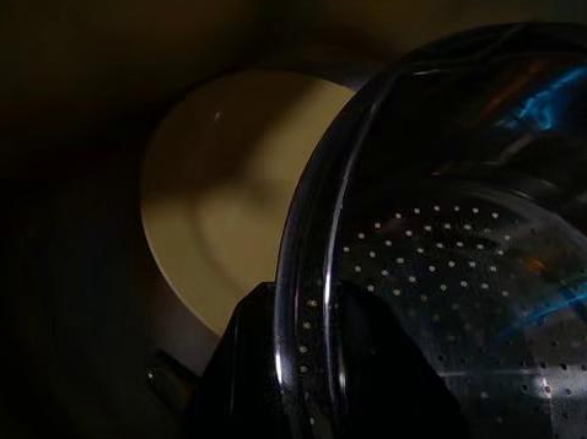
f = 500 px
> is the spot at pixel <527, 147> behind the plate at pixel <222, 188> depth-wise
no
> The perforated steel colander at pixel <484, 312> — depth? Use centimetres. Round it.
18 centimetres
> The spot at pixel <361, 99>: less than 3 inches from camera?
no
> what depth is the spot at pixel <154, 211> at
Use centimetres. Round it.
27 centimetres
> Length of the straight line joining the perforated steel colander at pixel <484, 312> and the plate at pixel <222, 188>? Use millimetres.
172 millimetres
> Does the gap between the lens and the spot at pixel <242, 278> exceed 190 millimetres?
yes
